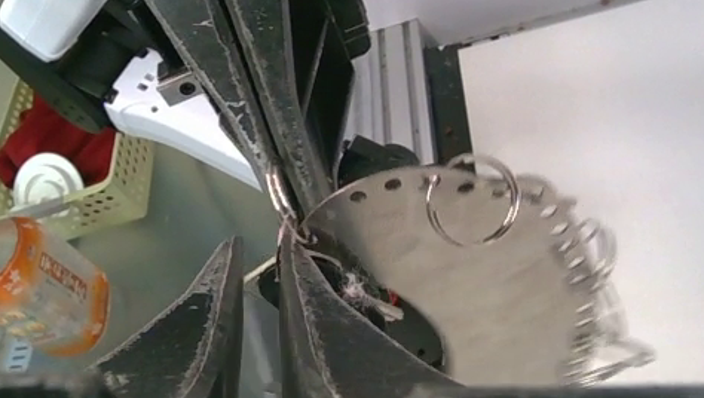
[request] Depth reading at the surface at (45, 158) (inches)? Say it as you would aloud.
[reply] twenty-nine inches
[request] Could you estimate how far the surface at (58, 125) is from the camera (inches)? Say it as you would aloud.
[reply] thirty-one inches
[request] whats closer to the camera the surface at (499, 308) or the surface at (121, 312)
[reply] the surface at (499, 308)
[request] Does the camera see the surface at (525, 106) at a greater distance than the surface at (334, 379)?
[reply] yep
[request] I want to know how far the surface at (323, 192) is from the camera. Use inches. Say it as you would aloud.
[reply] seven inches
[request] What distance is there between the surface at (499, 308) and the surface at (334, 379) (inches)? Say it as you would aloud.
[reply] four inches
